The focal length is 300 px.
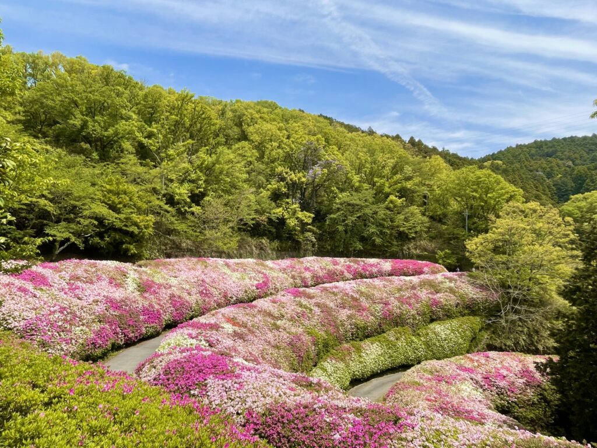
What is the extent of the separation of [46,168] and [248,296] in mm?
15994

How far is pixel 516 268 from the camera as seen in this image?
2417 cm

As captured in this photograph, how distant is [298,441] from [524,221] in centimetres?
2803

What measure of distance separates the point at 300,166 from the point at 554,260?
32.3m

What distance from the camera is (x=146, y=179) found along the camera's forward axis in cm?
2934

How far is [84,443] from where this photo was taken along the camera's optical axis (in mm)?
5070

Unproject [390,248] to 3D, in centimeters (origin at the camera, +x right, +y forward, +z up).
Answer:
(1430, 4697, -386)

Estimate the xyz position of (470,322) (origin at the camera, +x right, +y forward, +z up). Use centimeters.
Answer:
(1307, 2295, -748)

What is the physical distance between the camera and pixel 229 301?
21125 mm

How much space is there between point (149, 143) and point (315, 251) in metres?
25.6

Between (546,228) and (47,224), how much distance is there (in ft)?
126

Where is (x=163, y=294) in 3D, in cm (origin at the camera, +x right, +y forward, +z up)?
(-803, 1795, -418)

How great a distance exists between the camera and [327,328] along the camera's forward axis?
1842 centimetres

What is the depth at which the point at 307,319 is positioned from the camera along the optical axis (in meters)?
18.5

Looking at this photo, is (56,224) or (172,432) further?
(56,224)

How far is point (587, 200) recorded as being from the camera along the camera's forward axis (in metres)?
63.2

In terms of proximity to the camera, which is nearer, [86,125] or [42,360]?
[42,360]

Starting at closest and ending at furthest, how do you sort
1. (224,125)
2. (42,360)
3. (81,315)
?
(42,360) < (81,315) < (224,125)

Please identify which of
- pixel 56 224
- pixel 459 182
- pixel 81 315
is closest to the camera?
pixel 81 315

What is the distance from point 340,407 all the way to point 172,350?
6727 millimetres

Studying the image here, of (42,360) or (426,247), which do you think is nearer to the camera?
(42,360)

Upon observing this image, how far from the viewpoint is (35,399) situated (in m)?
5.91

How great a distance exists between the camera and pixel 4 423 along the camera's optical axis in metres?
5.01
